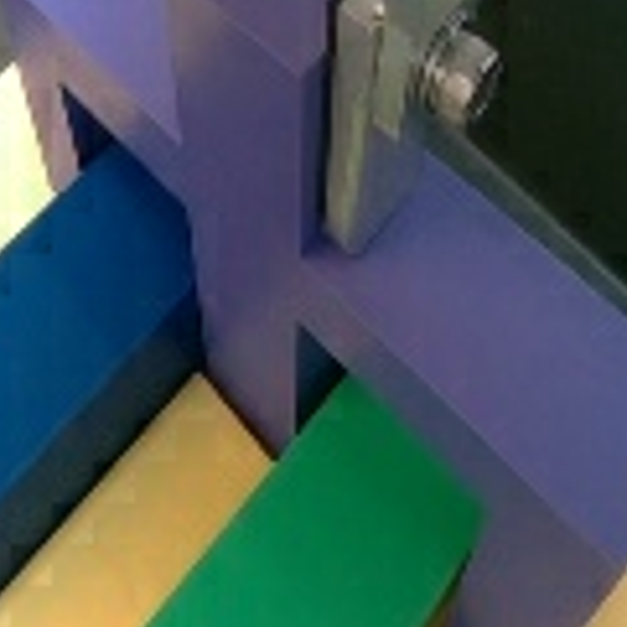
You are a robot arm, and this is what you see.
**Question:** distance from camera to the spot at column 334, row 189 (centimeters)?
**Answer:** 14 centimeters.

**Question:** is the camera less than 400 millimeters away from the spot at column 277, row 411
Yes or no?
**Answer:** Yes.

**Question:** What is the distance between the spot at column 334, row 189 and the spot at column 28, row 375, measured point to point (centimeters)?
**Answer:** 8 centimeters.

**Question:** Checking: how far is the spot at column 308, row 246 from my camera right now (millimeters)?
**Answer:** 146 millimeters.

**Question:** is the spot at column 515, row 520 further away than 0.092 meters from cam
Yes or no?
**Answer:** Yes.

